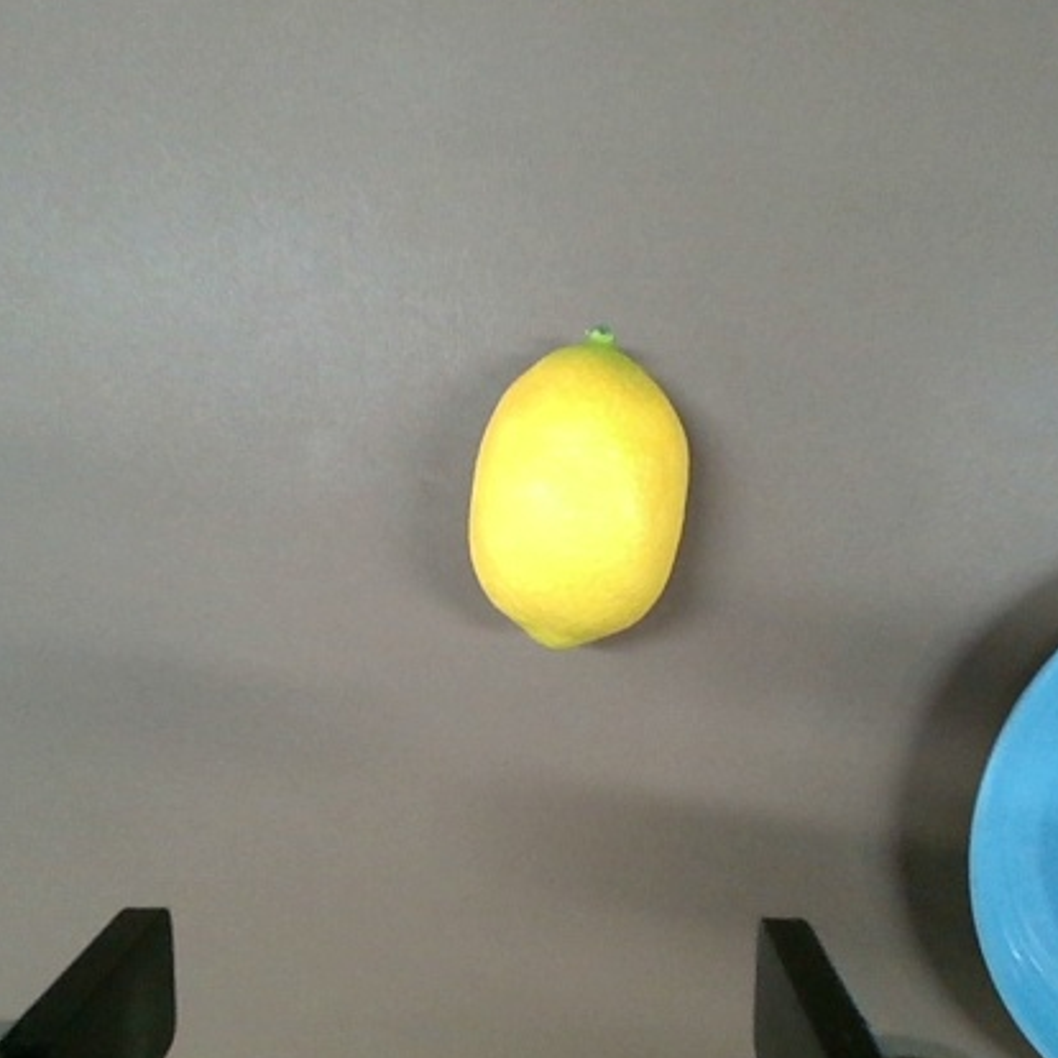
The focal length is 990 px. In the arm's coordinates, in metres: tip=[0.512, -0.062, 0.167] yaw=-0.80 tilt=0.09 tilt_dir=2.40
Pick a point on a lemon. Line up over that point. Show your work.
Lemon: at (581, 463)
Spot straight below the gripper: (545, 728)
Offset right in the picture ≈ 0.016 m
Offset up in the picture ≈ 0.086 m
Picture right, in the arm's axes = (cos(yaw), sin(yaw)) = (cos(-0.80), sin(-0.80)) = (0.697, -0.717)
Picture up, in the arm's axes = (-sin(yaw), cos(yaw)) = (0.717, 0.697)
Move = offset right × picture right + offset up × picture up = 0.016 × (0.697, -0.717) + 0.086 × (0.717, 0.697) = (0.073, 0.048) m
New position = tip + move = (0.512, -0.062) + (0.073, 0.048) = (0.585, -0.014) m
Length of the move = √(0.073² + 0.048²) = 0.087 m
Lined up before the move (within 0.02 m)? 0.087 ≥ 0.02, so no
